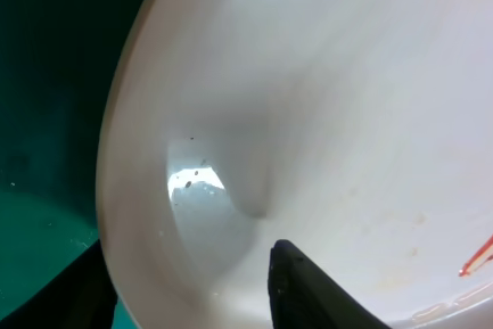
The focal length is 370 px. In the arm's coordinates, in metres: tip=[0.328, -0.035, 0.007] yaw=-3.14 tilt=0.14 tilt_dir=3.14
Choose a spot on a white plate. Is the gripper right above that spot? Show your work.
White plate: pixel (343, 90)
Where the gripper would land: (186, 224)
Gap right in the picture ≈ 0.040 m
Gap up in the picture ≈ 0.040 m
Picture right, in the arm's axes = (cos(yaw), sin(yaw)) = (cos(-3.14), sin(-3.14)) = (-1.000, -0.002)
Picture up, in the arm's axes = (-sin(yaw), cos(yaw)) = (0.002, -1.000)
Move = gap right × picture right + gap up × picture up = 0.040 × (-1.000, -0.002) + 0.040 × (0.002, -1.000) = (-0.040, -0.040) m
Goal = tip + move = (0.328, -0.035) + (-0.040, -0.040) = (0.288, -0.075) m
Length of the move = √((-0.040)² + (-0.040)²) = 0.057 m
Lined up (within 0.02 m)? 0.057 ≥ 0.02, so no
